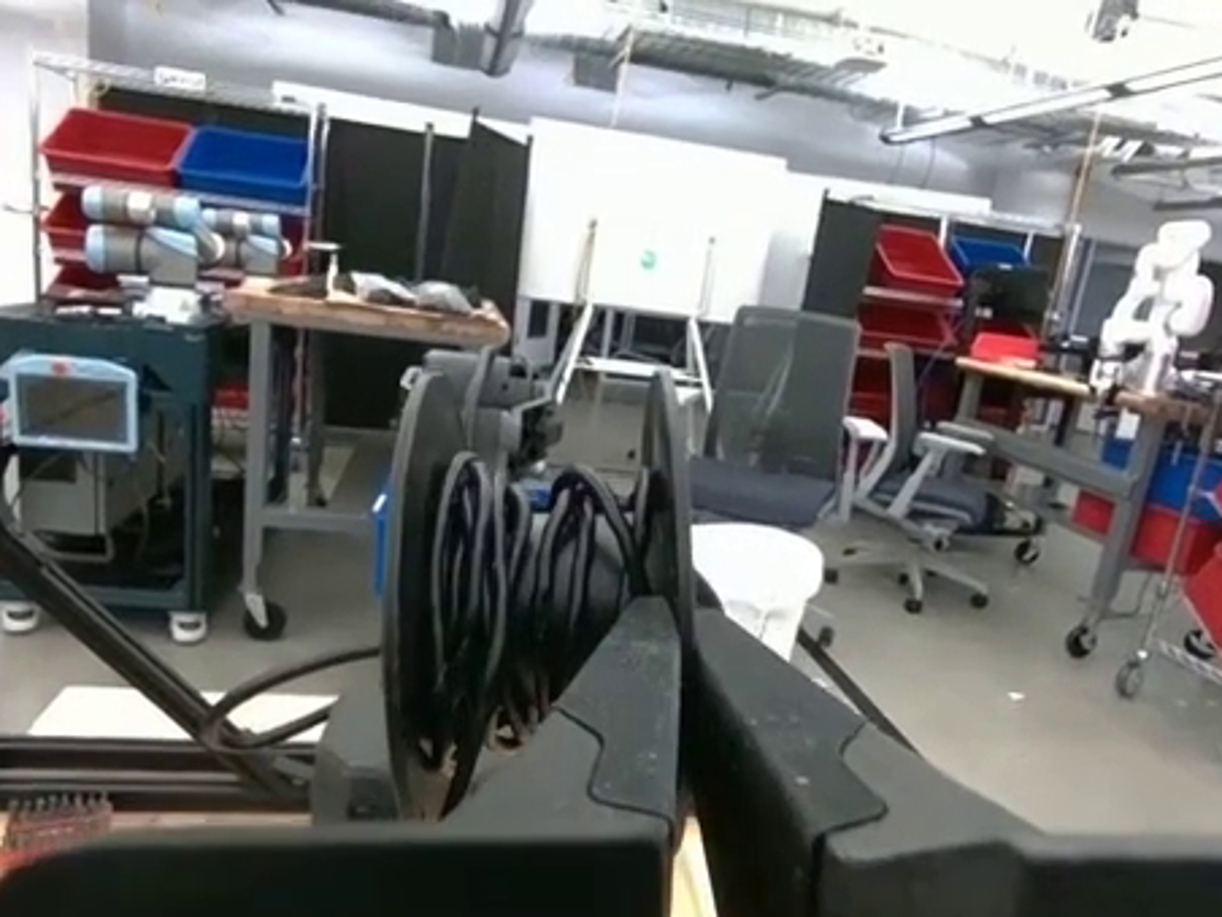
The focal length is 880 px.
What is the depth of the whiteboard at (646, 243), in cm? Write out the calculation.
Actual span ≈ 90.4 cm
Opposite edges: (639, 308), (659, 139)
Apparent span = √((659 - 639)² + (308 - 139)²) = 170 px
Depth = focal length × actual span / apparent span = 880 × 90.4 / 170 = 468.0 cm
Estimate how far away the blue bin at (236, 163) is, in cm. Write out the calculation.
Actual span ≈ 47.7 cm
Opposite edges: (183, 156), (309, 175)
Apparent span = √((309 - 183)² + (175 - 156)²) = 127 px
Depth = focal length × actual span / apparent span = 880 × 47.7 / 127 = 330.5 cm
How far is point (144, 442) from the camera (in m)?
2.311
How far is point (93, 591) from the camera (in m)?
2.423
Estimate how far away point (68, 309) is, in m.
2.180
